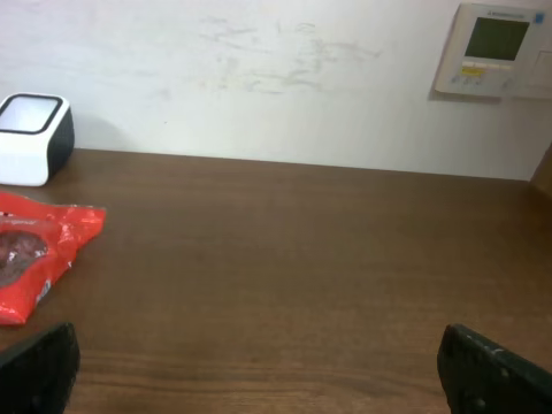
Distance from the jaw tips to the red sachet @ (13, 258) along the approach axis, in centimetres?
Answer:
19.4 cm
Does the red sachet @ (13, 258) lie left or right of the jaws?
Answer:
left
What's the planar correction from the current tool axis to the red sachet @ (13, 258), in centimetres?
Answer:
left 20.8 cm, down 10.0 cm
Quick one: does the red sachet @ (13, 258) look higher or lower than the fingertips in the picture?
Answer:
higher
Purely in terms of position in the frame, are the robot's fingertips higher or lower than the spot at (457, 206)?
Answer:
lower
